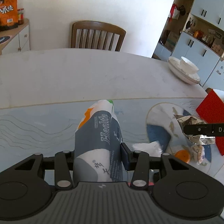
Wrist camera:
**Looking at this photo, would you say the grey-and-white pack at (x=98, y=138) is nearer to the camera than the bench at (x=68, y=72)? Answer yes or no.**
Yes

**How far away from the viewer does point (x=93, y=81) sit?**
~35.0 cm

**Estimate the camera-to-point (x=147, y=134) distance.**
~27.8 cm

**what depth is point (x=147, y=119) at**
~31.0 cm

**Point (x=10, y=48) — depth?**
~43.0 cm

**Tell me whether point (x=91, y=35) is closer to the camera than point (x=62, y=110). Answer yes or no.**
No

